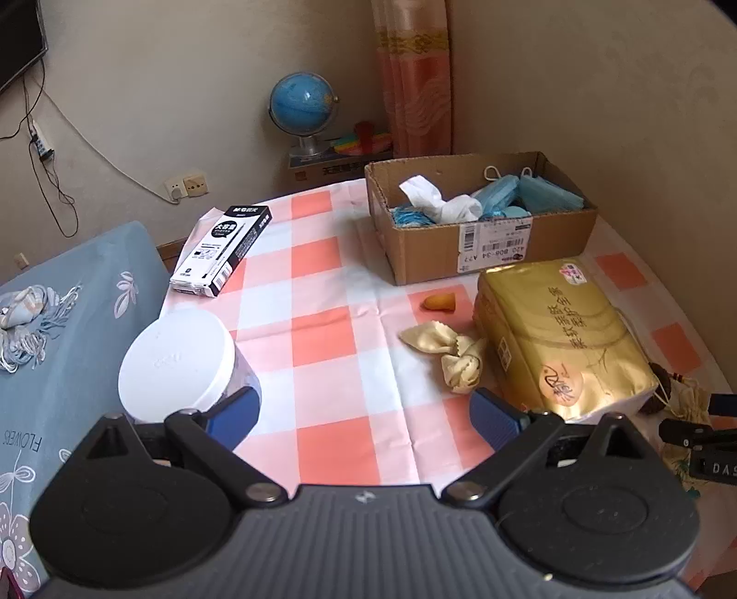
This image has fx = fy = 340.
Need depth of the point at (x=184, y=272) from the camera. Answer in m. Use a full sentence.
Looking through the camera, the point at (x=184, y=272) is about 0.359 m away.
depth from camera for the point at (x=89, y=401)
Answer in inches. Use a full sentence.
The estimated depth of the point at (x=89, y=401) from the camera is 18.4 in.
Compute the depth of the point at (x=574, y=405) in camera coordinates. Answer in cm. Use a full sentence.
The point at (x=574, y=405) lies at roughly 16.5 cm from the camera.
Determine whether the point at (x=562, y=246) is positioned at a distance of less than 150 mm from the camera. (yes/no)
No
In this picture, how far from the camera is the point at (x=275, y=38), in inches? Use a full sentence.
The point at (x=275, y=38) sits 33.2 in from the camera.
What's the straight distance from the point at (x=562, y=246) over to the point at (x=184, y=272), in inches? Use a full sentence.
Between the point at (x=562, y=246) and the point at (x=184, y=272), the distance is 16.6 in.
